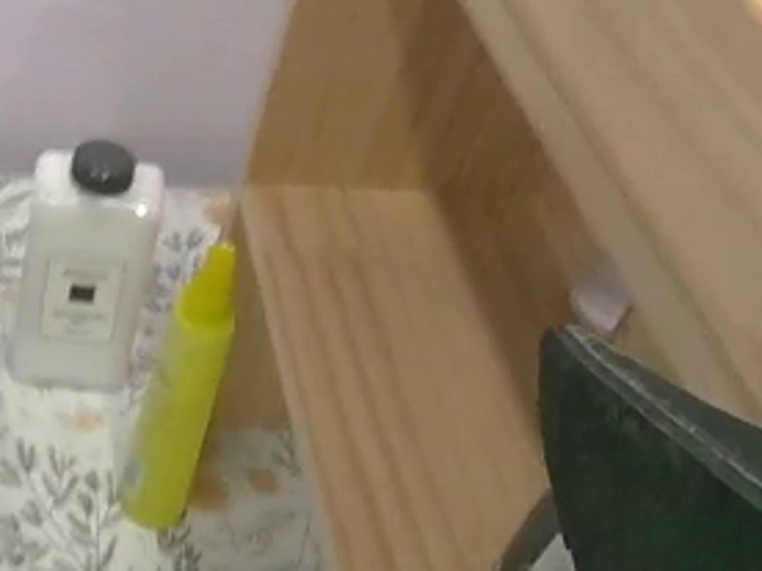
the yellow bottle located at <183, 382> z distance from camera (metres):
0.566
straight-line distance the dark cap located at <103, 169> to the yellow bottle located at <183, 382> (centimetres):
12.8
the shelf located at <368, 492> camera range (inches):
17.3
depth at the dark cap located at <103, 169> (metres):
0.606
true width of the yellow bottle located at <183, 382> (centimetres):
3.7
